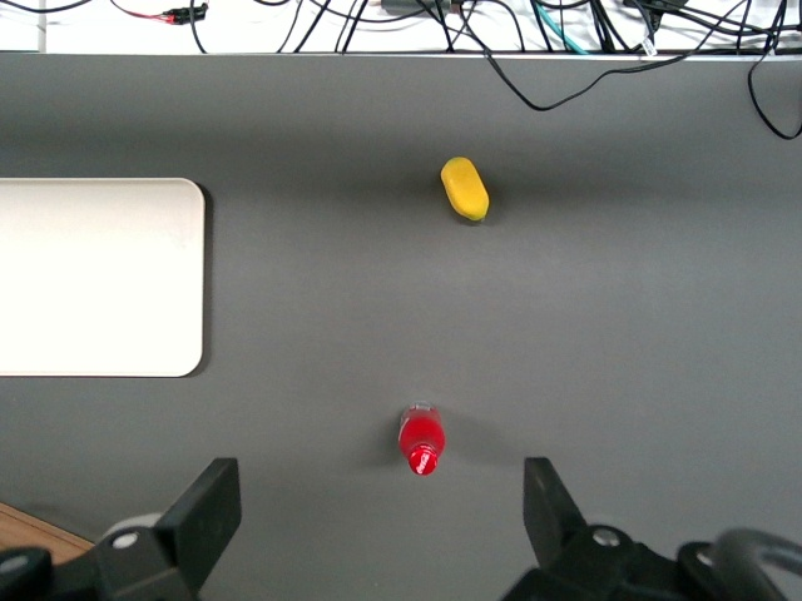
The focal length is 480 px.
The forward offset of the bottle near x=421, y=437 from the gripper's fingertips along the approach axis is 12.7 inches.
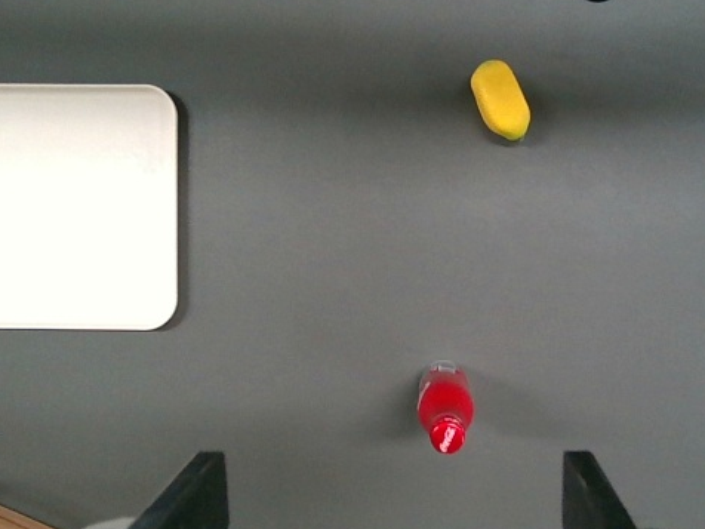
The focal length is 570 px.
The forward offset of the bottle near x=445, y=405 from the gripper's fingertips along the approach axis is 12.3 inches.
